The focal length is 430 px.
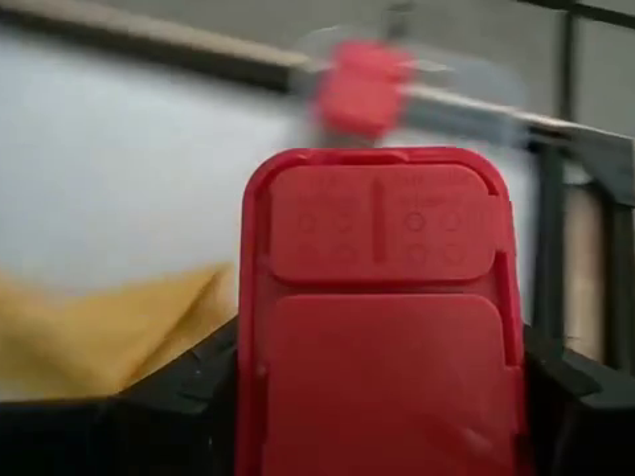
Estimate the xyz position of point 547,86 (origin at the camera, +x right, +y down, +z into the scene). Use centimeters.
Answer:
(77.7, -51.3, 143.1)

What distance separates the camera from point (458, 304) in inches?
2.86

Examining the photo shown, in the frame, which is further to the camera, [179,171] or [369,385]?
[179,171]

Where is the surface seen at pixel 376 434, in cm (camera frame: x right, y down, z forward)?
(1.0, 3.2, 7.0)

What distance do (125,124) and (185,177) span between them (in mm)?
67

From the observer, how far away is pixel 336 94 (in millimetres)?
257

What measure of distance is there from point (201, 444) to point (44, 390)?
0.863 feet

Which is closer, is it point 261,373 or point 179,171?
point 261,373

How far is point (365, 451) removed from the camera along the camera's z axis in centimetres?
7.0

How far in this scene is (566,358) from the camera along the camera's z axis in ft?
0.227

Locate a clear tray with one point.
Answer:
[476,107]

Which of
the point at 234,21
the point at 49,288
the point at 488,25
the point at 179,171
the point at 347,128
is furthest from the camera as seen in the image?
the point at 488,25

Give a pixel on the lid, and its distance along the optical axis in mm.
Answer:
(379, 226), 78 mm

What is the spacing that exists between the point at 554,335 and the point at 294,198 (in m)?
0.281

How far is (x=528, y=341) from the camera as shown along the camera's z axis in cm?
7.6

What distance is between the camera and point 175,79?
0.352 meters

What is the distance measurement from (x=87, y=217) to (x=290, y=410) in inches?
11.40

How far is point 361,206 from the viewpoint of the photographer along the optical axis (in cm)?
7.9

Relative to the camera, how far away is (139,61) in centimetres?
35.5

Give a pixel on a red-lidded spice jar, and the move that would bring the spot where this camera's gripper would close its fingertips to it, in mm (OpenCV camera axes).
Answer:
(379, 317), offset (-2, -5, -35)
